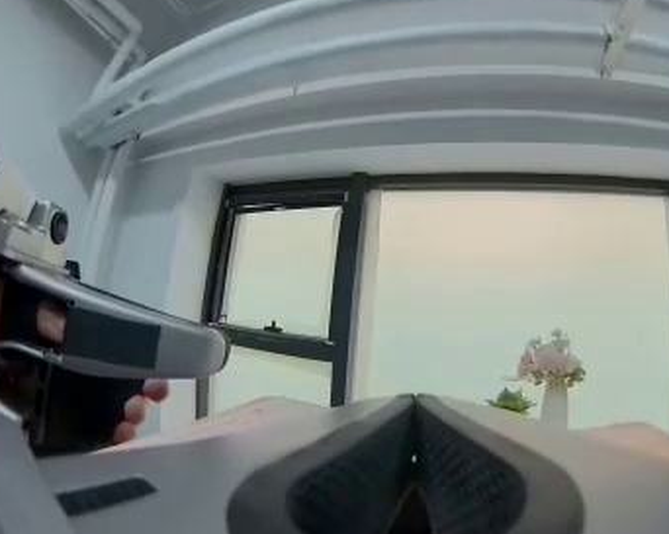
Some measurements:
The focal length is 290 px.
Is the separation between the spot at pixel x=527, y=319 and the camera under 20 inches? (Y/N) N
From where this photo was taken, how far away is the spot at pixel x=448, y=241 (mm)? 1344 millimeters
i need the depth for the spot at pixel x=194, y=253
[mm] 1769 millimeters
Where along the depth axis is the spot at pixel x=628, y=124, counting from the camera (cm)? 73.9 centimeters
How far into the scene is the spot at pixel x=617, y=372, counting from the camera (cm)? 89.1 centimeters
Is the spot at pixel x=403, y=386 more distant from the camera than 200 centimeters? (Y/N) N
